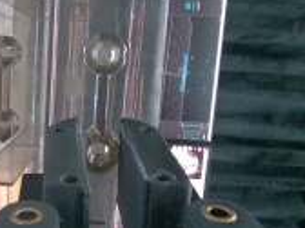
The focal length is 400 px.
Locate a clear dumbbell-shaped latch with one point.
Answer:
[102, 100]

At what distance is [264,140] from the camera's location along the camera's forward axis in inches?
71.01

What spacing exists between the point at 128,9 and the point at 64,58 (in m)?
0.023

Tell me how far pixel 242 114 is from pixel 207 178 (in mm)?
311

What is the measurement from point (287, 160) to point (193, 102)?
581 millimetres

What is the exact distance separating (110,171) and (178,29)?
136.5cm

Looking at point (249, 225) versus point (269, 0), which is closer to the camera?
point (249, 225)

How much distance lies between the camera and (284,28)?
173.7cm

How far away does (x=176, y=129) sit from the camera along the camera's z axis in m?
1.509

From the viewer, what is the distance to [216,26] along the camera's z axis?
1.455 m

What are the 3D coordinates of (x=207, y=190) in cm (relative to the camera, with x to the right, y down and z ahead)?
(23.2, 34.1, 182.1)

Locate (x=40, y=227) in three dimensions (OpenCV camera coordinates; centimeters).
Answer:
(-1.8, 1.9, 6.3)

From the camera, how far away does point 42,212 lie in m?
0.067

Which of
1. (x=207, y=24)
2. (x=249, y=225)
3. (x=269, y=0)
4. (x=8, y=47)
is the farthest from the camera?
(x=269, y=0)

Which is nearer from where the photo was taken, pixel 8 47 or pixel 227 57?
pixel 8 47

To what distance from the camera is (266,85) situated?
176.9cm

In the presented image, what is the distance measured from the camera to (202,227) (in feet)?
0.226

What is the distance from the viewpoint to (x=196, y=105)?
150.2 cm
